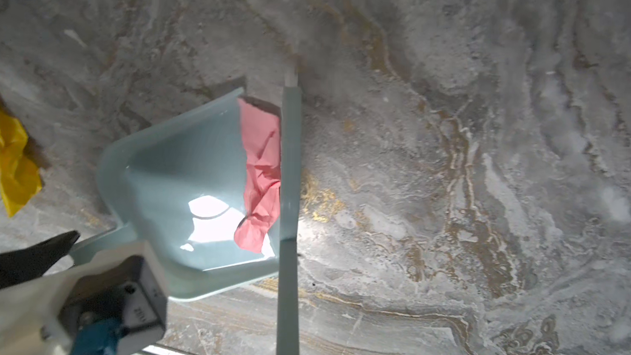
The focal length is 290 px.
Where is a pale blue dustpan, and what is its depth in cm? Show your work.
Pixel: (171, 174)
Edge pixels: (143, 130), (196, 298)
Size in pixels = √((196 - 143)² + (298 - 130)²) = 176 px
Physical size ≈ 13.4 cm
Depth = focal length · physical size / size in pixels = 290 · 13.4 / 176 = 22.1 cm
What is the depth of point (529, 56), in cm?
16.9
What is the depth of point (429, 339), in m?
0.26
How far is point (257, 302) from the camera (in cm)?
25.8
